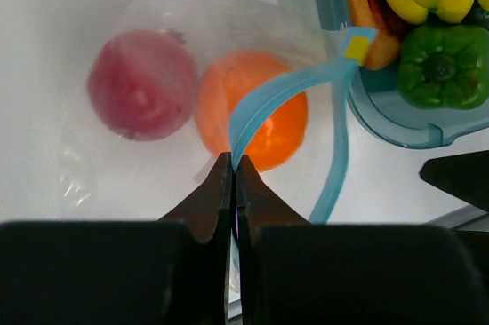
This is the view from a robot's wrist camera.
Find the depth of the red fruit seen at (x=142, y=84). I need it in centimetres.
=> It's 23.4 centimetres away.
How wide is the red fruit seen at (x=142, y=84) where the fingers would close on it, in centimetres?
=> Around 7.7 centimetres across.
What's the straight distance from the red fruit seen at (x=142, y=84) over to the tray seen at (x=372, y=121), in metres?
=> Estimated: 0.171 metres.
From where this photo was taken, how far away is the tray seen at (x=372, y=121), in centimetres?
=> Somewhere near 26.3 centimetres.
